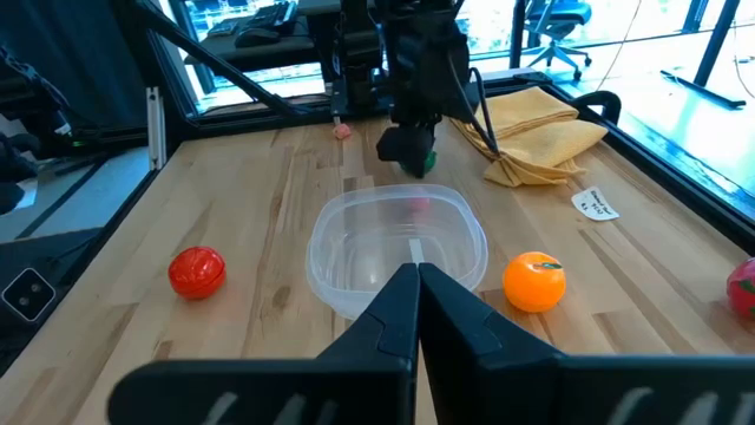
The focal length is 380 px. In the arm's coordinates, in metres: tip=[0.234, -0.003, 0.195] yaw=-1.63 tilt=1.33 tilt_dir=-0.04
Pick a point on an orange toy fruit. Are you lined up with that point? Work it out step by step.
Orange toy fruit: pixel (533, 275)
Going straight down, the gripper lands: below the picture
Error right in the picture ~ 0.107 m
Error up in the picture ~ 0.162 m
Picture right, in the arm's axes = (cos(yaw), sin(yaw)) = (cos(-1.63), sin(-1.63)) = (-0.059, -0.998)
Picture up, in the arm's axes = (-sin(yaw), cos(yaw)) = (0.998, -0.059)
Move = error right * picture right + error up * picture up = 0.107 * (-0.059, -0.998) + 0.162 * (0.998, -0.059) = (0.155, -0.116) m
Target = tip + move = (0.234, -0.003) + (0.155, -0.116) = (0.389, -0.119) m
Length of the move = sqrt(0.155**2 + (-0.116)**2) = 0.194 m
Lined up (within 0.02 m)? 0.194 >= 0.02, so no
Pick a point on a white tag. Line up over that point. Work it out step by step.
White tag: pixel (591, 202)
Going straight down, the gripper lands: below the picture
Error right in the picture ~ 0.234 m
Error up in the picture ~ 0.317 m
Picture right, in the arm's axes = (cos(yaw), sin(yaw)) = (cos(-1.63), sin(-1.63)) = (-0.059, -0.998)
Picture up, in the arm's axes = (-sin(yaw), cos(yaw)) = (0.998, -0.059)
Move = error right * picture right + error up * picture up = 0.234 * (-0.059, -0.998) + 0.317 * (0.998, -0.059) = (0.303, -0.252) m
Target = tip + move = (0.234, -0.003) + (0.303, -0.252) = (0.537, -0.255) m
Length of the move = sqrt(0.303**2 + (-0.252)**2) = 0.394 m
Already lined up (within 0.02 m)? 0.394 >= 0.02, so no
